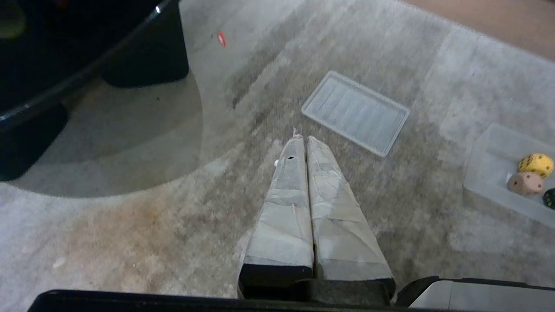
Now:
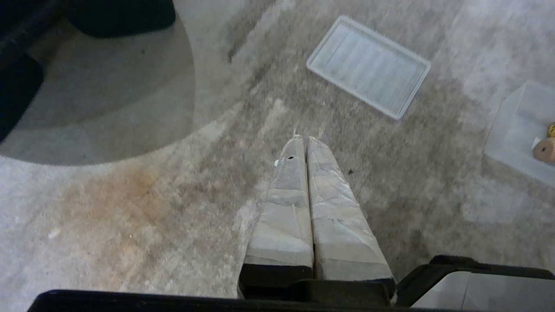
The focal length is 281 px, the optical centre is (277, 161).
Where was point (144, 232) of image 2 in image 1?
[147, 261]
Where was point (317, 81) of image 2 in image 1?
[311, 124]
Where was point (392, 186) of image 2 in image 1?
[382, 218]
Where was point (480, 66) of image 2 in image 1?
[452, 112]
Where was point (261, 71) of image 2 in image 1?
[261, 116]
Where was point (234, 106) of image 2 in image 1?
[237, 146]
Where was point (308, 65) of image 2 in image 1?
[303, 110]
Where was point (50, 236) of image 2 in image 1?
[54, 266]
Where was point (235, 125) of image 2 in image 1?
[237, 162]
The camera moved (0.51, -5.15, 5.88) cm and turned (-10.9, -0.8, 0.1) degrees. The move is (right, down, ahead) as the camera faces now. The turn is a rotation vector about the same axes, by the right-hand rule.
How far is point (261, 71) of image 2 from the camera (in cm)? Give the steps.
Match in image 1: (261, 116)
Lens distortion: small
With the camera's turn undone = (261, 116) rotated by (10.9, 0.8, -0.1) degrees = (264, 59)
Parallax in y = 59 - 71 = -12 px
Pixels from centre = 59 - 161 = -102 px
Depth = (focal length × move down - pixels from centre × move ahead) / parallax = (281 × (-5.15) - (-102) × 5.88) / (-12) = (-1447.15 - (-599.76)) / (-12) = -847.39 / (-12) = 70.6 cm
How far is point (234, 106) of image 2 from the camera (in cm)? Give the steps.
Match in image 1: (237, 146)
Lens distortion: small
With the camera's turn undone = (237, 146) rotated by (10.9, 0.8, -0.1) degrees = (240, 91)
Parallax in y = 91 - 106 = -15 px
Pixels from centre = 91 - 161 = -70 px
Depth = (focal length × move down - pixels from centre × move ahead) / parallax = (281 × (-5.15) - (-70) × 5.88) / (-15) = (-1447.15 - (-411.6)) / (-15) = -1035.55 / (-15) = 69.0 cm
